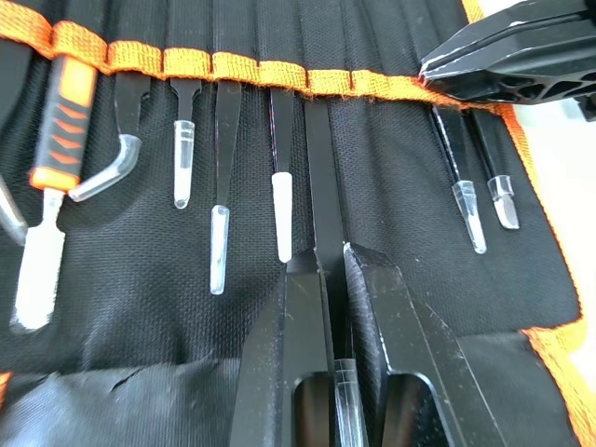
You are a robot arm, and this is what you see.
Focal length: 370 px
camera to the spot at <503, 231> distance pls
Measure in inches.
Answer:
Approx. 5.1 in.
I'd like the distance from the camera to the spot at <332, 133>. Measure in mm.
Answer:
Approx. 121 mm.
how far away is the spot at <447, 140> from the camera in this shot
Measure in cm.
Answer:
Approx. 13.2 cm.
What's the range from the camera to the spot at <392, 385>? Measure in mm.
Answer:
Approx. 57 mm.
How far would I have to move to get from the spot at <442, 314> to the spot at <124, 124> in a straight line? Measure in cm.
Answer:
Approx. 11.0 cm.
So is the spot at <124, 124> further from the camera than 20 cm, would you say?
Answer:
No.
